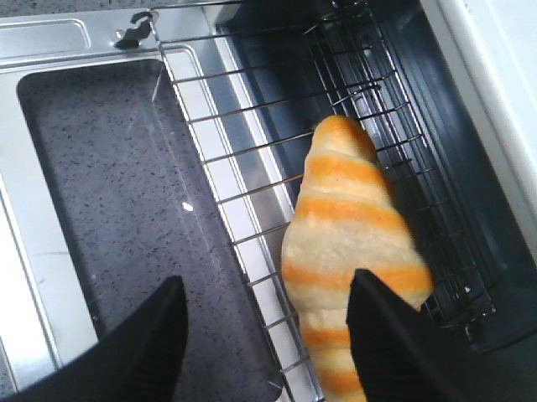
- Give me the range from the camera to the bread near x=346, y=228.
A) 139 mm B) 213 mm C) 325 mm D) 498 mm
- B
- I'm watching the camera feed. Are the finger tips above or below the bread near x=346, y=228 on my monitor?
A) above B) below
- B
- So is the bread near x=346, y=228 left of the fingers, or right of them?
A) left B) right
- B
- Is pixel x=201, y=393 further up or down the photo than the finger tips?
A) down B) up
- A
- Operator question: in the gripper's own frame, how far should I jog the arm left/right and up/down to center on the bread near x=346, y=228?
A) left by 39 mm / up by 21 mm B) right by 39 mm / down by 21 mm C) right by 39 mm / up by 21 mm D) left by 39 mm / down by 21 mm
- B
